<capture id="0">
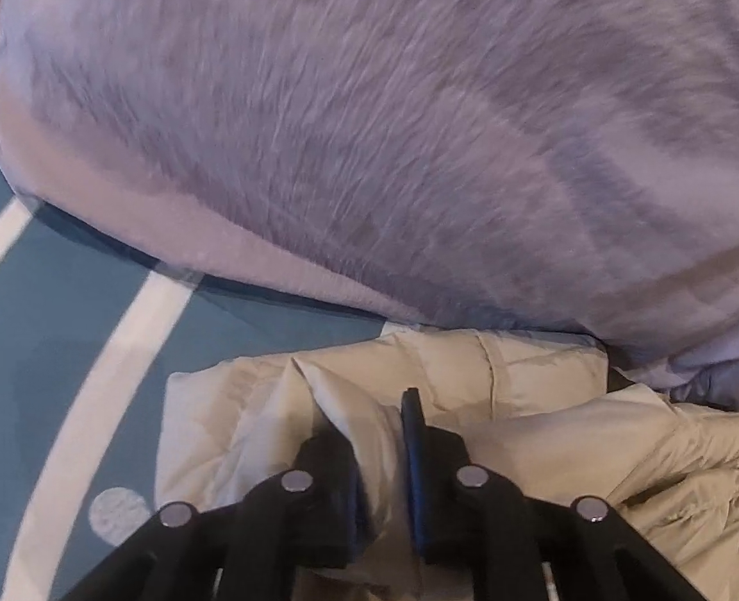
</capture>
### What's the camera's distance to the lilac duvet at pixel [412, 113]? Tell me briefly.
About 12.7 centimeters from the camera.

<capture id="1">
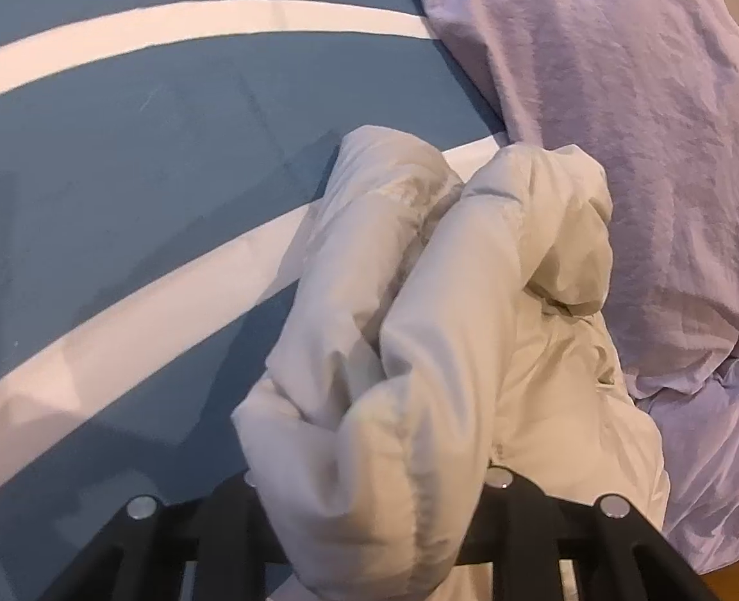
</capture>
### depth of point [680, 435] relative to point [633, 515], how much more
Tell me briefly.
34.3 centimeters, approximately.

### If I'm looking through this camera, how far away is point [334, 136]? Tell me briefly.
Its depth is about 19.9 centimeters.

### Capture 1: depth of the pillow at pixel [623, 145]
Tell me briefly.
Close to 27.7 centimeters.

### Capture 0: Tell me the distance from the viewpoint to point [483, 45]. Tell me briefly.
It's about 10.6 centimeters away.

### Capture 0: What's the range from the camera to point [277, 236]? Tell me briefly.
About 19.6 centimeters from the camera.

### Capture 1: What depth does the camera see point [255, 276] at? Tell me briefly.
About 15.9 centimeters.

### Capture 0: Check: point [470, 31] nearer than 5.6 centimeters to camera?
no

